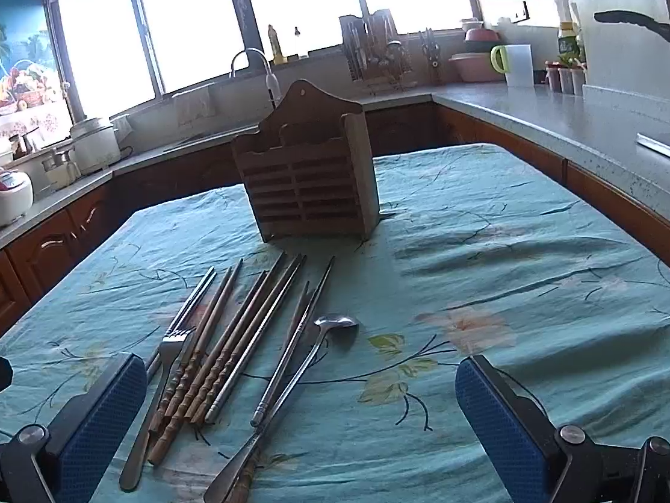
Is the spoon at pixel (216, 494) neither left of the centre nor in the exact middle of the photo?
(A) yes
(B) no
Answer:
B
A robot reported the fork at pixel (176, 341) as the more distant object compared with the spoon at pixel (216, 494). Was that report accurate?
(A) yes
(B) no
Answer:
A
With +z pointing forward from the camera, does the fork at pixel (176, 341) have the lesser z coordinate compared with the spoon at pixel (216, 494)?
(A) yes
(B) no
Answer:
B
